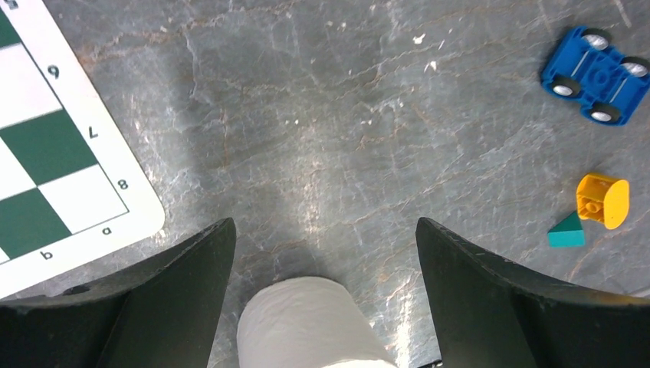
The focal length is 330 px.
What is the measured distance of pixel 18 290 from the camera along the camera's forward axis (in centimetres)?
21.7

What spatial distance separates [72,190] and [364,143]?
20.6cm

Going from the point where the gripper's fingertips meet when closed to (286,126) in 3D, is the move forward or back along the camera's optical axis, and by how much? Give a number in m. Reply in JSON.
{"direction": "forward", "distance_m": 0.098}

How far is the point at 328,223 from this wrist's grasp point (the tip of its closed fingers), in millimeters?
136

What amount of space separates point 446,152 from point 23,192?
1.032 ft

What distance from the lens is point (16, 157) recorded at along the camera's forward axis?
0.640ft

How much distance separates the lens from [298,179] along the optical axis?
0.263 metres

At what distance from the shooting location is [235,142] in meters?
0.238

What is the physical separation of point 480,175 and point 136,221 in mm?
303

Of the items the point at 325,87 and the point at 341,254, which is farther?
the point at 341,254

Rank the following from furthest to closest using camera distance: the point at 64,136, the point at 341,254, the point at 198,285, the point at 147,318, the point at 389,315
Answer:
the point at 389,315, the point at 341,254, the point at 64,136, the point at 198,285, the point at 147,318

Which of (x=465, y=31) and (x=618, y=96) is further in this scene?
(x=618, y=96)

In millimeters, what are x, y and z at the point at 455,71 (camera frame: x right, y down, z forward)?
(107, -98, 283)

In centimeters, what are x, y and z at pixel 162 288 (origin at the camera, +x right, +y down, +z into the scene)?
(-4.2, 2.6, 8.3)

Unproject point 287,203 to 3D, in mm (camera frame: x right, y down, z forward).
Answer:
(-34, 14, 266)

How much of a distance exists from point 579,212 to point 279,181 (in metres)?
0.371

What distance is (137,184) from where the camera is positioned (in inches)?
8.75

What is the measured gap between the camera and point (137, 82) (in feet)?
0.676

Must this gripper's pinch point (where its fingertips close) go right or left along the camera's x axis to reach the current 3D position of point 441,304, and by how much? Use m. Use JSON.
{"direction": "right", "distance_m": 0.042}

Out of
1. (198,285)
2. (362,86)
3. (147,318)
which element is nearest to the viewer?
(147,318)

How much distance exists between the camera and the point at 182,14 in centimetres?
20.4

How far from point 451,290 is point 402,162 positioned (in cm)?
19.4

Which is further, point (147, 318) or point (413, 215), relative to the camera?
point (413, 215)

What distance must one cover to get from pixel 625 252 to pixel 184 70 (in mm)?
599

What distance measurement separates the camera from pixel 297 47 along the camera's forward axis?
23.3 centimetres

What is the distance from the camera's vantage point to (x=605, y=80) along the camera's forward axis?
0.307 m

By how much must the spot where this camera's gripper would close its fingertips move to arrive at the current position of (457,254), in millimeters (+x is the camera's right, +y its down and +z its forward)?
(42, 3, -46)
